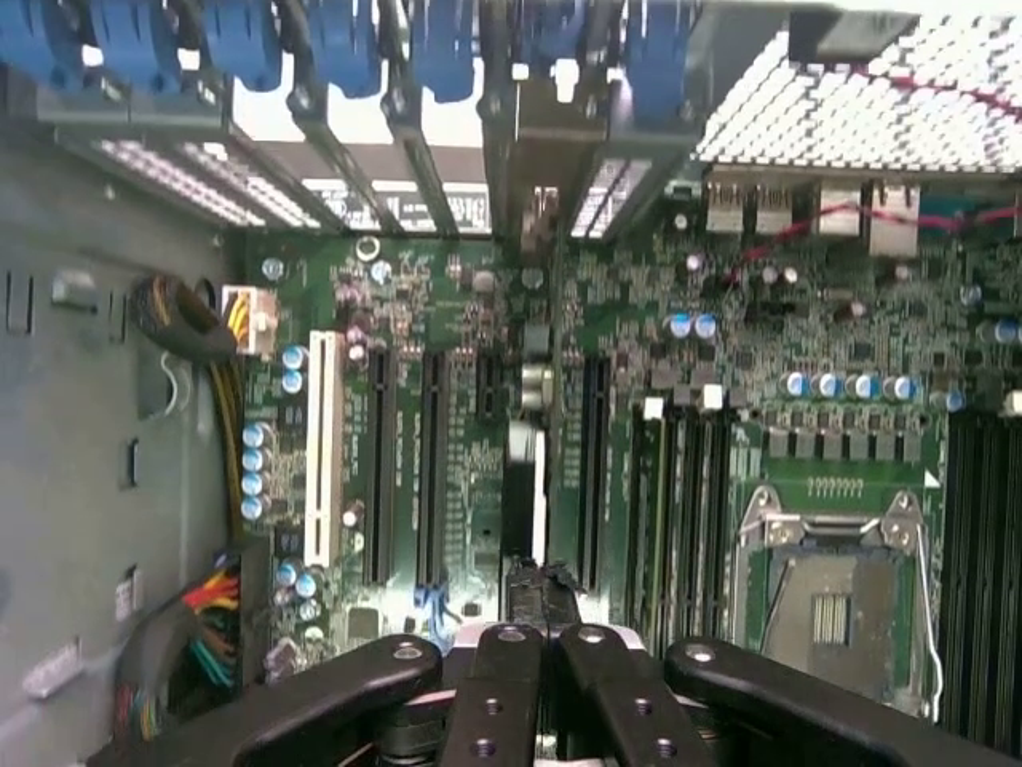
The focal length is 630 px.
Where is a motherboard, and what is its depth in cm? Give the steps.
Position in the image: (732, 416)
Opposite edges: (245, 456), (946, 474)
Span in pixels = √((946 − 245)² + (474 − 456)²) = 701 px
Physical span ≈ 27.1 cm
Distance from the camera = focal length × physical span / span in pixels = 630 × 27.1 / 701 = 24.4 cm
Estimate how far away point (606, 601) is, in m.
0.243
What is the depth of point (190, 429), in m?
0.218
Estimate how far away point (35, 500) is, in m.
0.149
